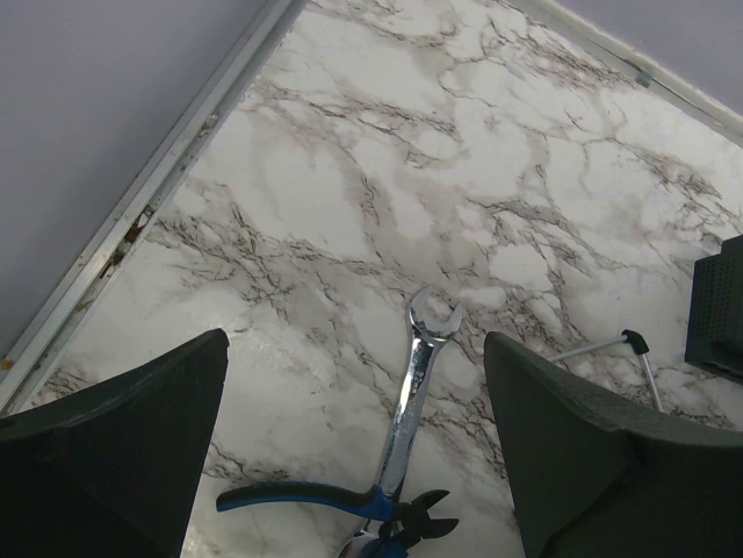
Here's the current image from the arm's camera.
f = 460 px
- sideways alignment to the wrench seen at [432, 334]: 5.0 centimetres right.
- end effector advance needed to reach the wrench seen at [432, 334]: 11.1 centimetres.
